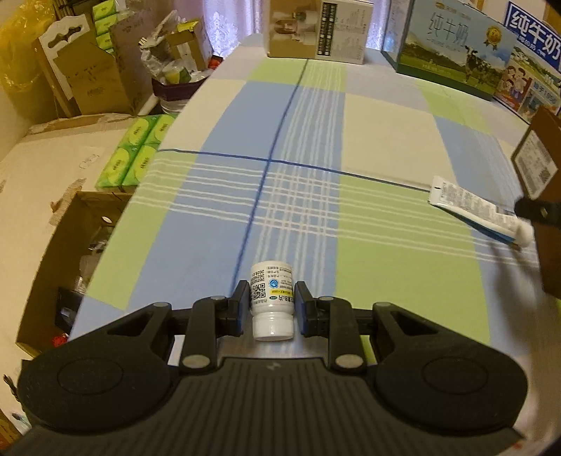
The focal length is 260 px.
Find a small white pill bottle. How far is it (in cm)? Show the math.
Location: (271, 277)
Opposite edges: (270, 260), (273, 340)
Size in the image = sqrt((273 - 270)^2 + (340 - 260)^2) = 80 px
Actual size: about 4.7 cm
Depth = focal length * actual size / size in the image = 260 * 4.7 / 80 = 15.3 cm
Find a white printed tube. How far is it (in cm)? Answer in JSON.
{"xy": [448, 196], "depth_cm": 23.4}
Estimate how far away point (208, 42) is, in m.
0.834
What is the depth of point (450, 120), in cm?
32.8
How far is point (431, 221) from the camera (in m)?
0.219
